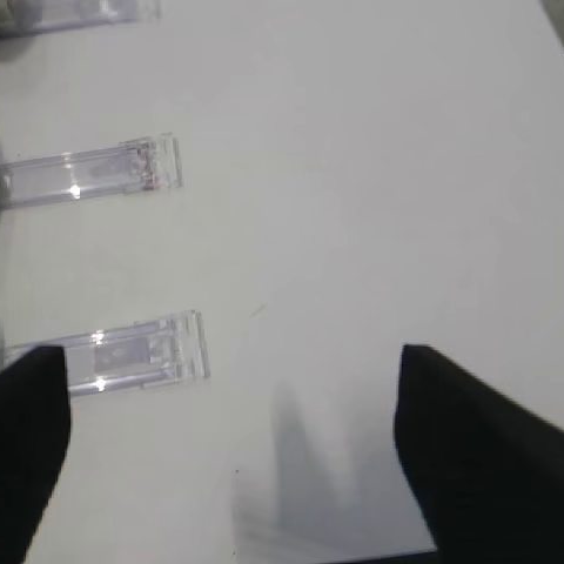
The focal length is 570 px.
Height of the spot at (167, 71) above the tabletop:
0.000 metres
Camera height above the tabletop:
0.312 metres
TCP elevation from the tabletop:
0.190 metres
